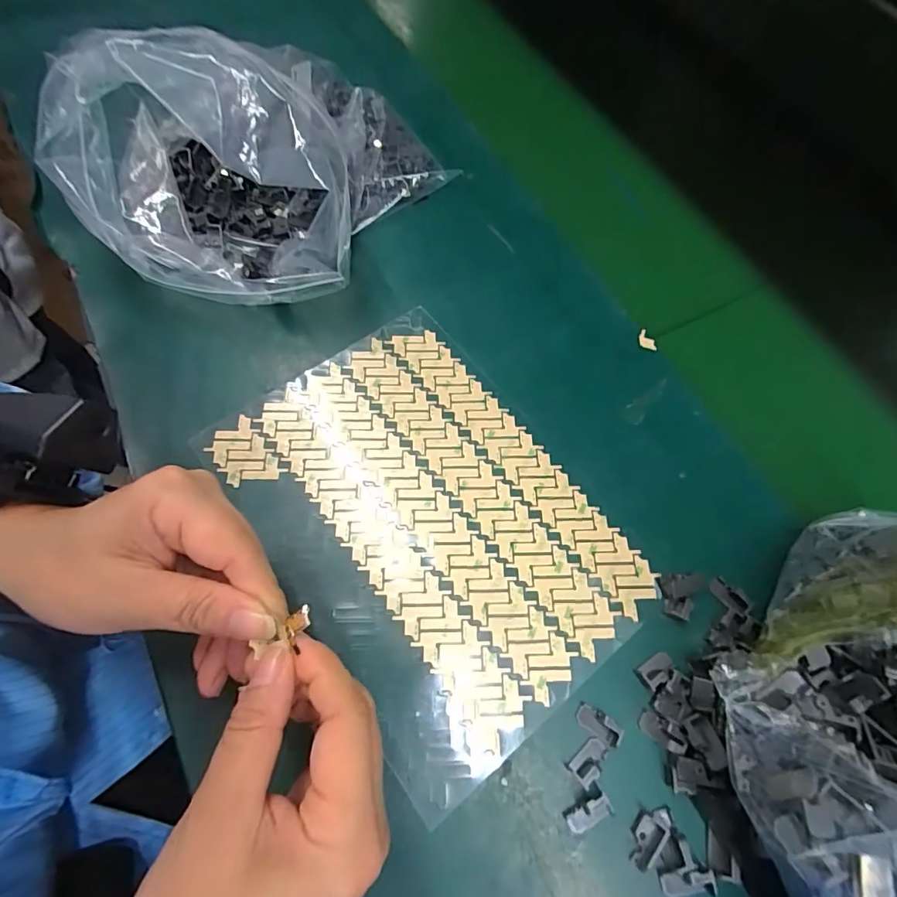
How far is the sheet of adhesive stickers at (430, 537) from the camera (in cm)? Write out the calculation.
Edge pixels: (325, 359), (541, 724)
Real size ≈ 24.9 cm
Apparent size = √((541 − 325)² + (724 − 359)²) = 424 px
Focal length ≈ 480 px
Depth = focal length × real size / apparent size = 480 × 24.9 / 424 = 28.2 cm
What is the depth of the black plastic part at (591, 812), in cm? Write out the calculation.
Edge pixels: (567, 827), (610, 802)
Real size ≈ 2.3 cm
Apparent size = √((610 − 567)² + (827 − 802)²) = 50 px
Depth = focal length × real size / apparent size = 480 × 2.3 / 50 = 22.1 cm
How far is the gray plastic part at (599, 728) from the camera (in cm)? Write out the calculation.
Edge pixels: (577, 709), (620, 742)
Real size ≈ 2.7 cm
Apparent size = √((620 − 577)² + (742 − 709)²) = 54 px
Depth = focal length × real size / apparent size = 480 × 2.7 / 54 = 24.0 cm
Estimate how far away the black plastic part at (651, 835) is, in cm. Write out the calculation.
Edge pixels: (653, 810), (649, 870)
Real size ≈ 2.8 cm
Apparent size = √((653 − 649)² + (870 − 810)²) = 60 px
Depth = focal length × real size / apparent size = 480 × 2.8 / 60 = 22.4 cm
